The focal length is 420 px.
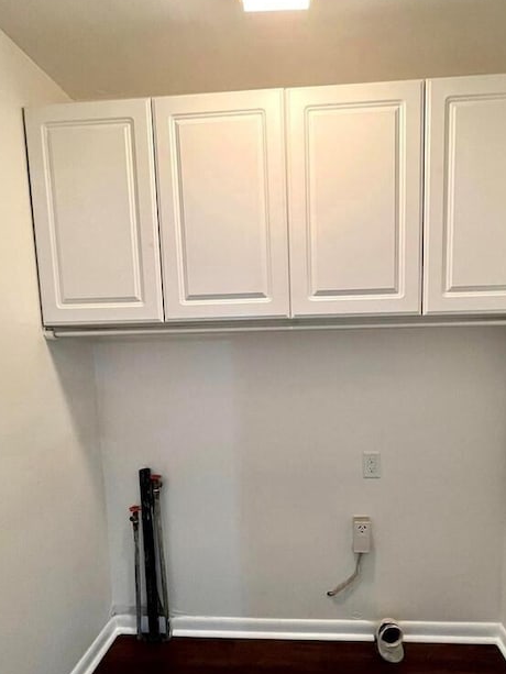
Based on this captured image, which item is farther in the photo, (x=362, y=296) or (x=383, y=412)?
(x=383, y=412)

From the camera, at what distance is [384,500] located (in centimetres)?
182

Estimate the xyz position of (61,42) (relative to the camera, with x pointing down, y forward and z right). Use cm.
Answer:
(-101, 165, -65)

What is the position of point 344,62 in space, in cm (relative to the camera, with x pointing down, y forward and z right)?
(-103, 168, 36)

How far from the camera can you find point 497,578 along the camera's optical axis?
5.71 ft

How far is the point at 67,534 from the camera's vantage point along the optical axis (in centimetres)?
172

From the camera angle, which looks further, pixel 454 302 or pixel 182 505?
pixel 182 505

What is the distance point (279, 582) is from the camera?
1899mm

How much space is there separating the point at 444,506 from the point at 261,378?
3.38ft

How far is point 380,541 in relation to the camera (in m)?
1.82

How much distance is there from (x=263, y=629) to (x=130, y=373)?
1.40 metres

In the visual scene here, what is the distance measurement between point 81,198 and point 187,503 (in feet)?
4.48

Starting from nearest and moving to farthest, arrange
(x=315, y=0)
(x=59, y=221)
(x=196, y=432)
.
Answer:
(x=315, y=0) → (x=59, y=221) → (x=196, y=432)

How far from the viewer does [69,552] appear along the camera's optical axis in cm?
173

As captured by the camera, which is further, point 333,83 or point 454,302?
point 333,83

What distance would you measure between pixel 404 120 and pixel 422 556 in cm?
181

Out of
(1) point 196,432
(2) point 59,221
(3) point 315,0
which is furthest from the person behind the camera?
(1) point 196,432

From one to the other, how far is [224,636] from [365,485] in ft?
3.35

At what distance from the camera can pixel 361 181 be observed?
1.48 m

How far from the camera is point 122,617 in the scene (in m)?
2.02

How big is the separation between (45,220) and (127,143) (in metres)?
0.41

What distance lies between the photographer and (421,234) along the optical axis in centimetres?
145

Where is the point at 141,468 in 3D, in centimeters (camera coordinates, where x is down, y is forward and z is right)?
(64, 199, -52)
